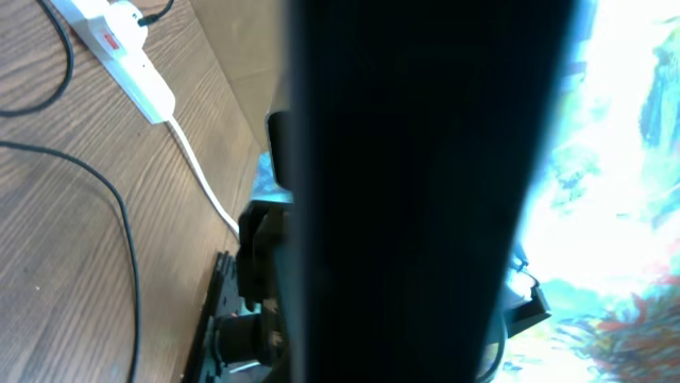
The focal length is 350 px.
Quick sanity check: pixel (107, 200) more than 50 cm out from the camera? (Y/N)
N
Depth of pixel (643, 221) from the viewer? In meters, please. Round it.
around 1.13 m
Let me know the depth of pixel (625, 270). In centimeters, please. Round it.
around 122 cm
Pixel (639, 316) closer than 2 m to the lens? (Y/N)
Y
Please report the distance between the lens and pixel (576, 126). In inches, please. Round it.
around 37 in
